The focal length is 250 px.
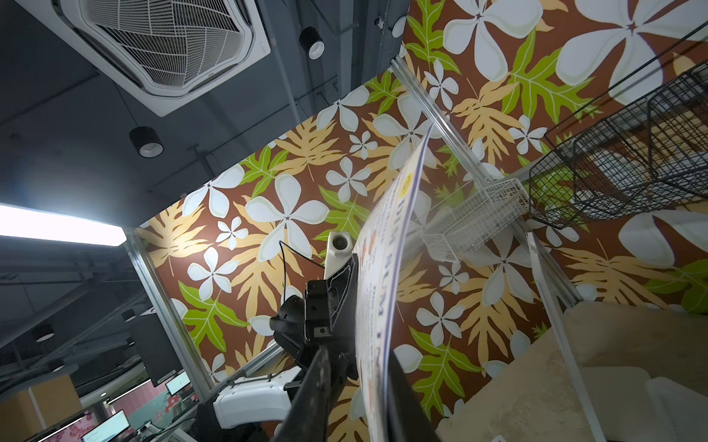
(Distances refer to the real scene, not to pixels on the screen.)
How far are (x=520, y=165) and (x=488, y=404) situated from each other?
1.944ft

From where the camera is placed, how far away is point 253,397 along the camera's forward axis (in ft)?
1.325

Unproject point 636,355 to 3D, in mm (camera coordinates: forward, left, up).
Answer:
(496, -570, -253)

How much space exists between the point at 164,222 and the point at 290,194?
39.8 cm

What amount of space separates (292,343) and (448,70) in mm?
766

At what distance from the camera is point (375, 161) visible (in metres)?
0.841

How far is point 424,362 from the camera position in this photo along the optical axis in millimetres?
744

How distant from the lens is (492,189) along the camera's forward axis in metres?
0.777

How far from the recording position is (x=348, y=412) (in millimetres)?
710

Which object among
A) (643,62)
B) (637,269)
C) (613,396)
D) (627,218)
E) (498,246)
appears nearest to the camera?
(643,62)

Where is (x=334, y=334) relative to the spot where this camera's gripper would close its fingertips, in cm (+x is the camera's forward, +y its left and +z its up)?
(17.8, 2.1, -6.7)

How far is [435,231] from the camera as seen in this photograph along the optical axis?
77.7cm

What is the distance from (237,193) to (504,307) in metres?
0.915

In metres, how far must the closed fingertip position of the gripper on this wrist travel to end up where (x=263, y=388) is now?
0.390

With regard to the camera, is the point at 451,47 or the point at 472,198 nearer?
the point at 451,47

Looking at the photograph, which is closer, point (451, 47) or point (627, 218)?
point (627, 218)

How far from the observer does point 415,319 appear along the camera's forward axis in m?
0.764

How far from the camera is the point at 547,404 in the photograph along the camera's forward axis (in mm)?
524

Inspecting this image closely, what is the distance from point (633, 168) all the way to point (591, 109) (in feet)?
0.420

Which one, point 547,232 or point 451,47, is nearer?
point 451,47

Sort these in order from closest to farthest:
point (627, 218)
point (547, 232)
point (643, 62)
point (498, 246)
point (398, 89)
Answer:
point (643, 62) → point (627, 218) → point (547, 232) → point (498, 246) → point (398, 89)

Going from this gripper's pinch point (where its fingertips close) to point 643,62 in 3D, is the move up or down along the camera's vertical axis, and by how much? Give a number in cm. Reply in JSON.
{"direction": "up", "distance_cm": 27.7}

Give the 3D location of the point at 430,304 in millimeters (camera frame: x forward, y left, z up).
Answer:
(774, -244, -245)

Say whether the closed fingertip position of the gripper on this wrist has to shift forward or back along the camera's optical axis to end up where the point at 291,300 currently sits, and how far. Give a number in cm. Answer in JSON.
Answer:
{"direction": "forward", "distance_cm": 28.5}

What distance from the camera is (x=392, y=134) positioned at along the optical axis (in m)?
0.860

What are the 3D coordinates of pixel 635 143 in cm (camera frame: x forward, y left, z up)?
(42.1, -48.1, 12.3)

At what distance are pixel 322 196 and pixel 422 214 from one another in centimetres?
33.5
